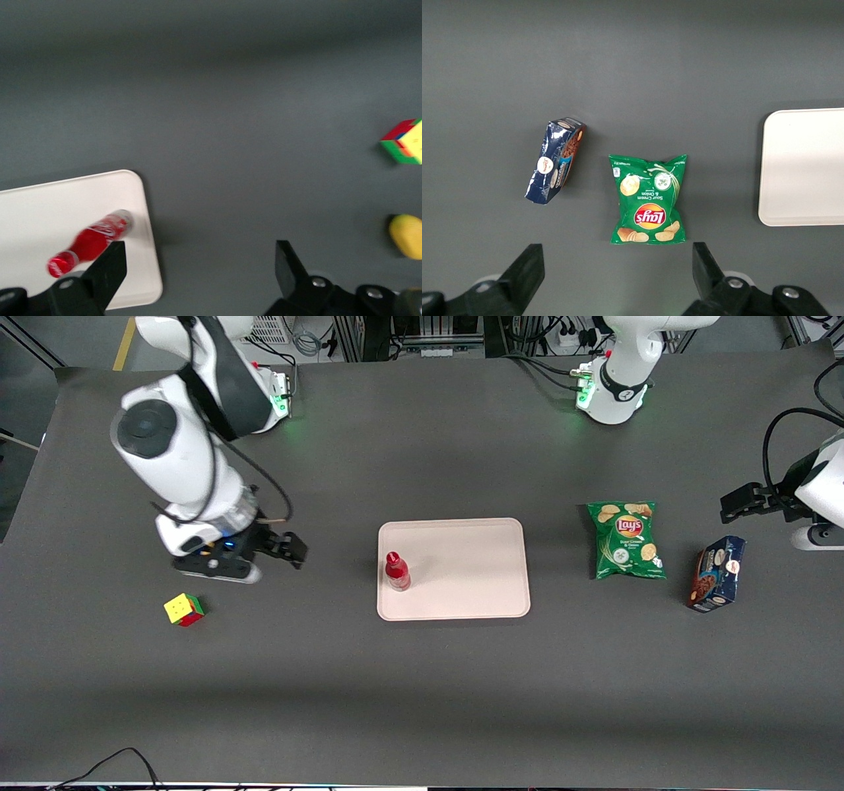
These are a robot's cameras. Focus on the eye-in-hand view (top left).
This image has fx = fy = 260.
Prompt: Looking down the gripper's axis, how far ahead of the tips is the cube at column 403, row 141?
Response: approximately 0.266m

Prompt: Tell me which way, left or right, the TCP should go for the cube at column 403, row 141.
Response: right

